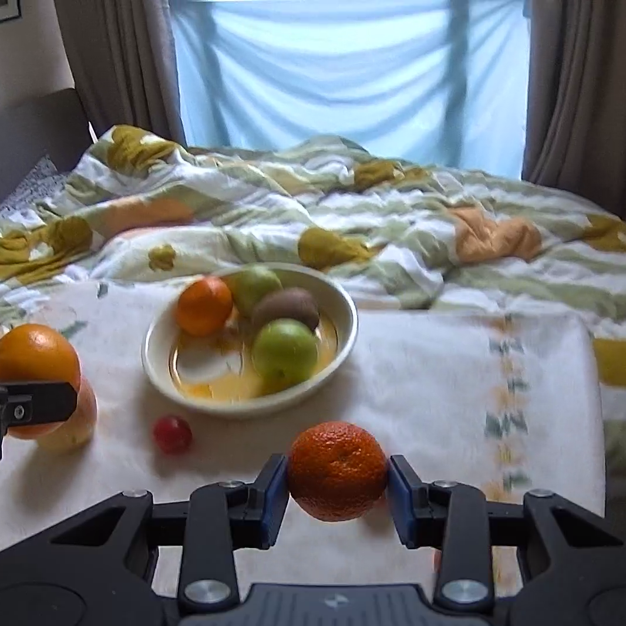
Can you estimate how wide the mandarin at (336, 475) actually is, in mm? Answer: About 30 mm.
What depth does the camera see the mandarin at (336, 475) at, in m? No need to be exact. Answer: Estimated at 0.12 m.
